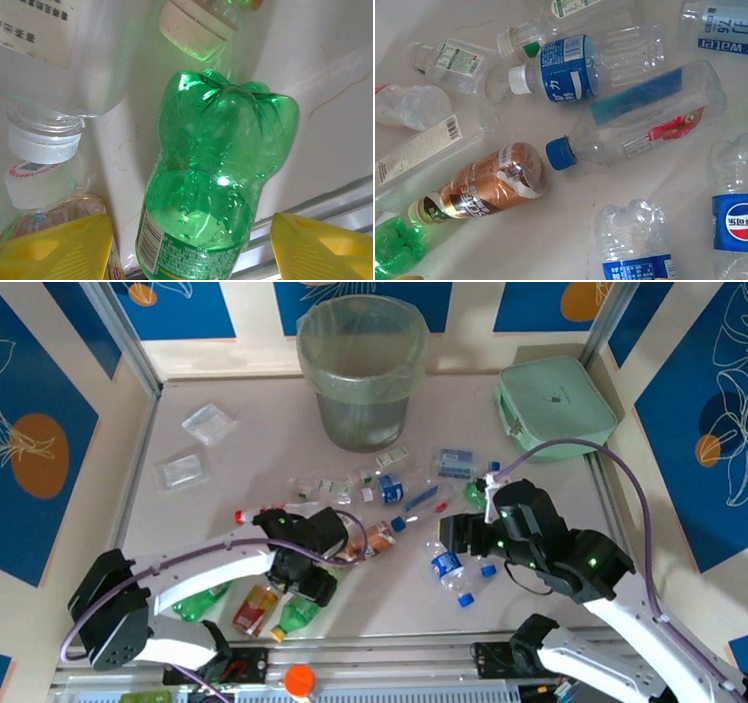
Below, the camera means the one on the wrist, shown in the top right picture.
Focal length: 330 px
The distance from the camera to the brown bottle near (490, 183) is 316 millimetres.
The real width of the brown bottle near (490, 183) is roughly 53 millimetres.
